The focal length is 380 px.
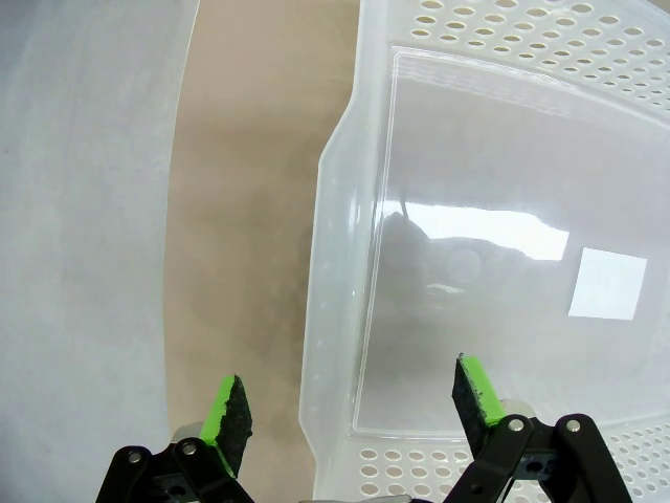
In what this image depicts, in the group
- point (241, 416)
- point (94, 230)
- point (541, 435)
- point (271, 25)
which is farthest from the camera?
point (94, 230)

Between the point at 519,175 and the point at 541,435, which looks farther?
the point at 519,175

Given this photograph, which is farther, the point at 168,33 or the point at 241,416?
the point at 168,33

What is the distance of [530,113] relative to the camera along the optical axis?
0.147m

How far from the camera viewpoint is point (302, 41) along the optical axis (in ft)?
0.478

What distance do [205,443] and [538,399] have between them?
0.558 ft

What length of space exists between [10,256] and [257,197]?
17.6 centimetres

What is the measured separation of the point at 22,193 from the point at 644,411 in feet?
1.369

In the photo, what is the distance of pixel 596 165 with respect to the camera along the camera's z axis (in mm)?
149

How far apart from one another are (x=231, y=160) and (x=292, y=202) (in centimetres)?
3.3

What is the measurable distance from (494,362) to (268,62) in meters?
0.175

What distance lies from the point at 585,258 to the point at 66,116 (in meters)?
0.280

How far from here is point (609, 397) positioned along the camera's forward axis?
0.569ft

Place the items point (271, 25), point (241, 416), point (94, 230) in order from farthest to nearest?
point (94, 230)
point (271, 25)
point (241, 416)

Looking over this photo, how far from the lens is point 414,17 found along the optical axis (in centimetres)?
12.0

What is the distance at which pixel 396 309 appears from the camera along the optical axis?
16.8cm

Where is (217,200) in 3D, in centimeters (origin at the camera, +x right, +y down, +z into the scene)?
(-5.2, -2.5, 16.2)

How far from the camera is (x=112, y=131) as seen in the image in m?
0.160

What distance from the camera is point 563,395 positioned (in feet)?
0.570

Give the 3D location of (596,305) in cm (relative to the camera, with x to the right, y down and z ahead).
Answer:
(13.5, 2.5, 16.3)

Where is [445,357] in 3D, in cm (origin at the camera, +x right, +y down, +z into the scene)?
(5.3, 4.8, 17.2)

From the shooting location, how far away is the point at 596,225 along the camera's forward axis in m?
0.155

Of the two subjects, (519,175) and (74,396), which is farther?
(74,396)
